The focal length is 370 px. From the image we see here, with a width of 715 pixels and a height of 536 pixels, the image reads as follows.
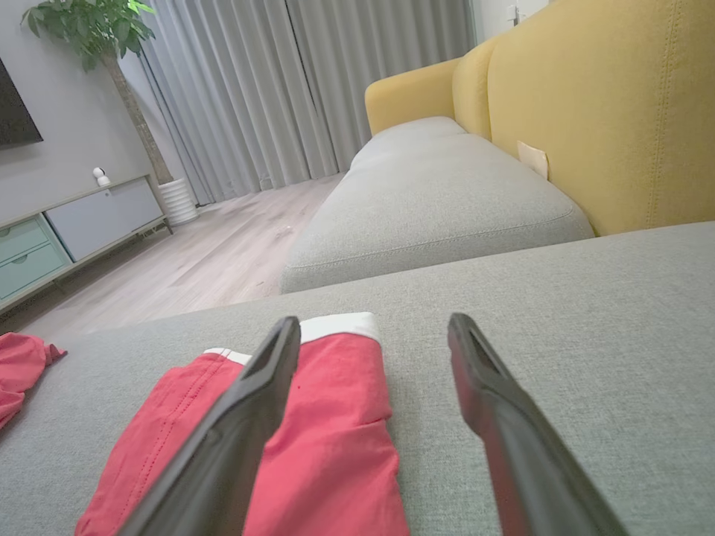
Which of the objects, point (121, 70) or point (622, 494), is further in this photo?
point (121, 70)

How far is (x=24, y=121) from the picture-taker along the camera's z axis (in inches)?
92.36

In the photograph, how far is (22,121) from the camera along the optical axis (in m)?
2.34

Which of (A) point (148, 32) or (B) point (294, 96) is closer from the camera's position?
(A) point (148, 32)

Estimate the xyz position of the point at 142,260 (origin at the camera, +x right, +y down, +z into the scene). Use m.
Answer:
(-1.474, -0.051, 2.558)

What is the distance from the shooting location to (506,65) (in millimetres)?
1119

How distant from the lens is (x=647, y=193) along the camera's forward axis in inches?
19.49

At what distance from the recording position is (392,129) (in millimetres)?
2621

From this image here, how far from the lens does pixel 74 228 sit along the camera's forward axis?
2.26 m

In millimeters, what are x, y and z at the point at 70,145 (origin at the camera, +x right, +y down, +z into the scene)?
(-2107, -898, 2767)

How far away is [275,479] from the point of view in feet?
0.54

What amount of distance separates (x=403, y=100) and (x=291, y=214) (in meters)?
1.16

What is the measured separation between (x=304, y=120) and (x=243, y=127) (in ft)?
2.08

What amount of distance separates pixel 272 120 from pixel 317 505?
3996 millimetres

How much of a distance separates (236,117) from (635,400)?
414.9 cm

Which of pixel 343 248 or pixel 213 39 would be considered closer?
pixel 343 248

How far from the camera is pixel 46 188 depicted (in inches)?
99.59

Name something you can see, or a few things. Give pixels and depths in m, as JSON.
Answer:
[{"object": "low cabinet", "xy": [19, 246], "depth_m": 1.939}, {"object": "tall potted plant", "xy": [94, 30], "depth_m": 2.805}]
